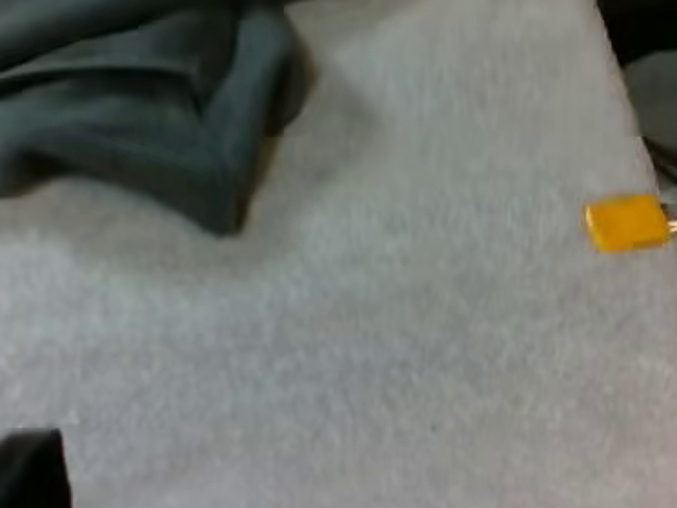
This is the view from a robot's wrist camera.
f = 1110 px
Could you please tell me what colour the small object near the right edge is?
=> The small object near the right edge is yellow-orange.
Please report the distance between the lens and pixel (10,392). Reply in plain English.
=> The distance between the camera and pixel (10,392) comes out to 48.7 centimetres.
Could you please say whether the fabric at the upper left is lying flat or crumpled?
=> Crumpled, with folds
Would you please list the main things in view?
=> Dark cloth, small bright object, pale surface, dark gripper parts
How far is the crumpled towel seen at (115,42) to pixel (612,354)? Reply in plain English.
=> Measured point to point, the crumpled towel seen at (115,42) and pixel (612,354) are 28.3 centimetres apart.
